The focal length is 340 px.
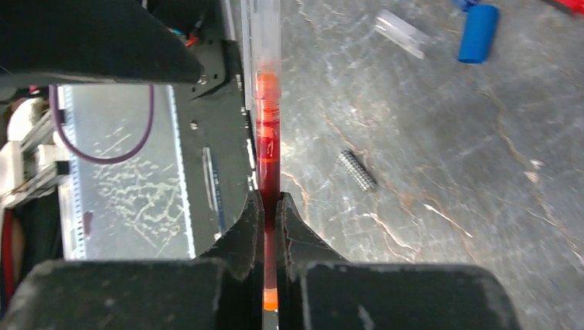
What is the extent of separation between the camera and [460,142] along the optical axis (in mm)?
217

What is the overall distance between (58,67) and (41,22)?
1.7cm

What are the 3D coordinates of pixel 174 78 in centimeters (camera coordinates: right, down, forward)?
(-5.4, -3.9, 14.9)

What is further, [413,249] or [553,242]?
[413,249]

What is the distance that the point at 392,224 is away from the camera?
24.6cm

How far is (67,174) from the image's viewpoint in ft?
2.088

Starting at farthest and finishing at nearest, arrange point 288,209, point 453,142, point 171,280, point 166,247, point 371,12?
1. point 166,247
2. point 371,12
3. point 453,142
4. point 288,209
5. point 171,280

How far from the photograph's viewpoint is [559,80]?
0.187 m

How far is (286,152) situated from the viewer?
0.306m

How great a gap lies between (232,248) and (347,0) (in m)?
0.242

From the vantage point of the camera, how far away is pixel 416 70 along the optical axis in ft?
0.766

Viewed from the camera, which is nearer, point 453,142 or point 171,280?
point 171,280

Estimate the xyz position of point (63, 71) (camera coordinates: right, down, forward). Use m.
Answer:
(-0.085, -0.035, 0.120)

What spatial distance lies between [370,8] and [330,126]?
0.094 metres

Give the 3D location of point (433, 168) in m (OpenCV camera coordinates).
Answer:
(0.094, 0.002, 0.228)

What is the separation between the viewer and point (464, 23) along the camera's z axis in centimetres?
21.4

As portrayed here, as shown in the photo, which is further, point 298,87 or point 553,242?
point 298,87

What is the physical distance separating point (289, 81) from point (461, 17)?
0.463ft

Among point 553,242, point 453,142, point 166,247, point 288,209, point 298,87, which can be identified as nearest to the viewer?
point 288,209

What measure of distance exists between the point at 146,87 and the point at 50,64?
362mm

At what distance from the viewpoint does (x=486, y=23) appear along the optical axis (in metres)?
0.197

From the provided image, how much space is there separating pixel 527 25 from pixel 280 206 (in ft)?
0.596

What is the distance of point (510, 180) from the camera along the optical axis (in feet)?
0.661
